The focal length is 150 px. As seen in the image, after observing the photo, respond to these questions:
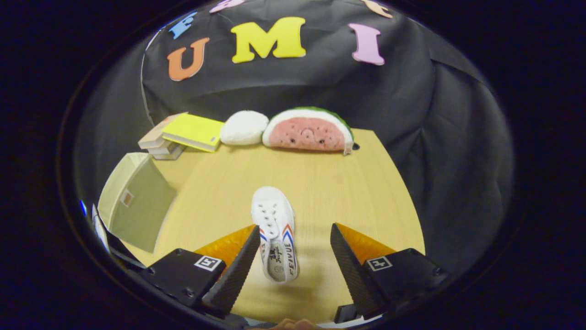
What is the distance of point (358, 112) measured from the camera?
643 millimetres

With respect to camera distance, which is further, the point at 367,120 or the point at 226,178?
the point at 367,120

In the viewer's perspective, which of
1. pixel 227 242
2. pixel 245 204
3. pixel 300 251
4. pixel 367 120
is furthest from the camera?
pixel 367 120

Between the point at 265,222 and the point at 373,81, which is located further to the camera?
the point at 373,81

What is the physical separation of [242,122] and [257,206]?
327 millimetres

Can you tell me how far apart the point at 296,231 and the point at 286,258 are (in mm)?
80

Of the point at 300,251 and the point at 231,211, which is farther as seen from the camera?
the point at 231,211

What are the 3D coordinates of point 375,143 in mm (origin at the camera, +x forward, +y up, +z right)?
(581, 130, 345)

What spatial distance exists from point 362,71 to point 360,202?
2.125 feet

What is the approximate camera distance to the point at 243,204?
32.2 cm

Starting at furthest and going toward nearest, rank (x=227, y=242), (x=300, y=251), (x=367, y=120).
(x=367, y=120)
(x=300, y=251)
(x=227, y=242)

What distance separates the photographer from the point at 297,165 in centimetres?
44.4

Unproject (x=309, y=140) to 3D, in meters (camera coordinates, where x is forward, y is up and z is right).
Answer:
(0.442, 0.099, 0.038)

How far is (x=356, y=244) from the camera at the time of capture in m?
0.099

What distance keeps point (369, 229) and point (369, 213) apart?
0.050 m

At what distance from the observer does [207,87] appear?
532mm

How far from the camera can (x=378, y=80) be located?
0.501 meters

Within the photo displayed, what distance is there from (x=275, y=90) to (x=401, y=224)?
0.738m

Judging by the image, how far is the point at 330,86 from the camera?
56.2cm

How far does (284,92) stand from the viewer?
1.935ft

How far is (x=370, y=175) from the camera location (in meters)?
0.415

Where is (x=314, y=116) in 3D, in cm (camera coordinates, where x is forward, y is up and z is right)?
(41.0, 17.6, 5.1)

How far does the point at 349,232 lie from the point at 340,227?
0.51 inches
